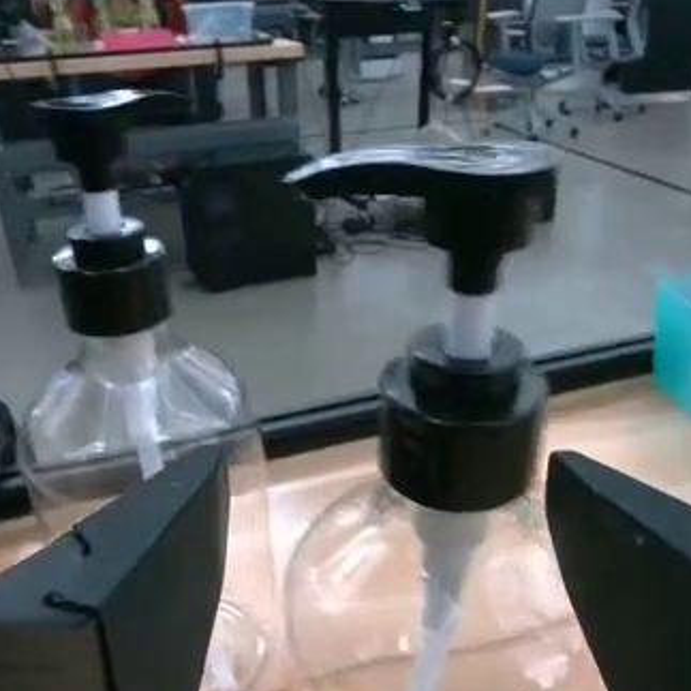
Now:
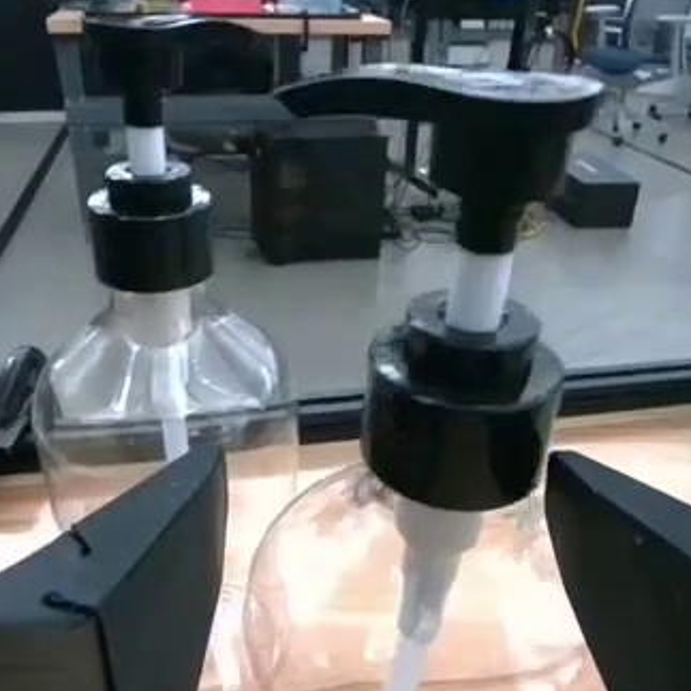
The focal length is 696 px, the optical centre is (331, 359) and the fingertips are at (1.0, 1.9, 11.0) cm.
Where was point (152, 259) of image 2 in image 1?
[118, 306]
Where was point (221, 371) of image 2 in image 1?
[188, 399]
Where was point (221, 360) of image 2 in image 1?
[187, 389]
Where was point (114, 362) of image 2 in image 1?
[91, 402]
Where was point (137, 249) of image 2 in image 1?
[105, 299]
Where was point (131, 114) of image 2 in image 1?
[84, 182]
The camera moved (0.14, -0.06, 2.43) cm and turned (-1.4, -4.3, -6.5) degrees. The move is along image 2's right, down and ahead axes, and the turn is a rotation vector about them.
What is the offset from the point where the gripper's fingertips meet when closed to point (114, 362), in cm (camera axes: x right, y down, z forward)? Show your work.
Same point in image 1: (91, 402)
Lens distortion: small
Corrected for the turn = (91, 402) rotated by (1.4, 4.3, 6.5) degrees = (146, 360)
Parallax in x = 146 - 114 = 32 px
Pixels from centre = 146 - 331 = -185 px
Depth = (focal length * move right - pixels from centre * move ahead) / parallax = (696 * 0.14 - (-185) * 2.43) / 32 = (97.44 - (-449.55)) / 32 = 546.99 / 32 = 17.1 cm
Right of the camera = (x - centre x) * depth / focal length = (114 - 331) * 17.1 / 696 = -5.3 cm
Down from the camera = (y - centre y) * depth / focal length = (362 - 359) * 17.1 / 696 = 0.1 cm
From the fingertips = (right, down, depth) - fingertips = (-5.3, 0.1, 17.1) - (1.0, 1.9, 11.0) = (-6.3, -1.8, 6.1) cm
Is that point where the fingertips would close? no
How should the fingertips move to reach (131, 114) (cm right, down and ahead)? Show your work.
Same point in image 1: (84, 182)
Lens distortion: small
Corrected for the turn = (84, 182) rotated by (1.4, 4.3, 6.5) degrees = (162, 144)
Parallax in x = 162 - 131 = 31 px
Pixels from centre = 162 - 331 = -169 px
Depth = (focal length * move right - pixels from centre * move ahead) / parallax = (696 * 0.14 - (-169) * 2.43) / 31 = (97.44 - (-410.67)) / 31 = 508.11 / 31 = 16.4 cm
Right of the camera = (x - centre x) * depth / focal length = (131 - 331) * 16.4 / 696 = -4.7 cm
Down from the camera = (y - centre y) * depth / focal length = (114 - 359) * 16.4 / 696 = -5.8 cm
From the fingertips = (right, down, depth) - fingertips = (-4.7, -5.8, 16.4) - (1.0, 1.9, 11.0) = (-5.7, -7.7, 5.4) cm
Is that point where the fingertips would close? no
